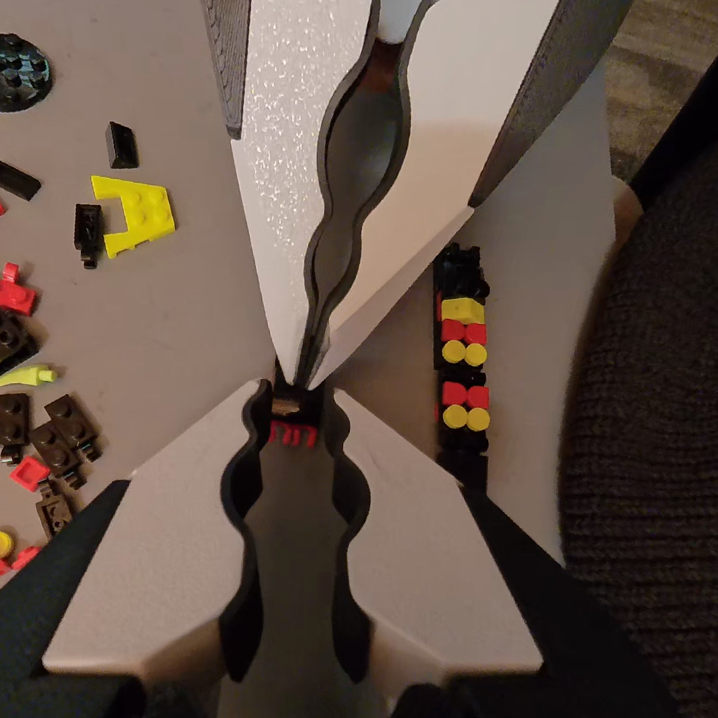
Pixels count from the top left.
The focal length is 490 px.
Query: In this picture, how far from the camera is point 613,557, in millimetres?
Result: Approximately 153 millimetres
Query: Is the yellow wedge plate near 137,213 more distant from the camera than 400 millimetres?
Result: No
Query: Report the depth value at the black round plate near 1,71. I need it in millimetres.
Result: Approximately 181 millimetres
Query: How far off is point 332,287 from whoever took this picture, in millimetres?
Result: Approximately 186 millimetres
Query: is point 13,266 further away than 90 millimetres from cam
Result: Yes
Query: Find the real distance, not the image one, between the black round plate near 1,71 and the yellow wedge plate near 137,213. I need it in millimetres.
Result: Approximately 75 millimetres
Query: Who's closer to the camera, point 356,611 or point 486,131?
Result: Point 356,611
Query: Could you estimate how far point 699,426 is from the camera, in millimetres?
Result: Approximately 166 millimetres
